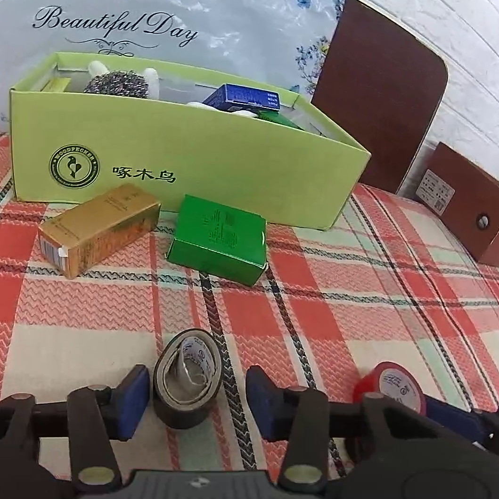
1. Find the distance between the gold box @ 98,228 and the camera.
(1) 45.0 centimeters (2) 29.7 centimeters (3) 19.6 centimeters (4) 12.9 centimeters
3
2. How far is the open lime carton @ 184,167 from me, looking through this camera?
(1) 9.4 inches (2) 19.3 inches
1
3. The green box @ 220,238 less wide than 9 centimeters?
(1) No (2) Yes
2
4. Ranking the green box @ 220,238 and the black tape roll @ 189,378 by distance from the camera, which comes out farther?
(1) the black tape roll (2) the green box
2
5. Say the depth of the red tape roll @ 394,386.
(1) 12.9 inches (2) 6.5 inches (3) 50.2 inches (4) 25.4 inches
2
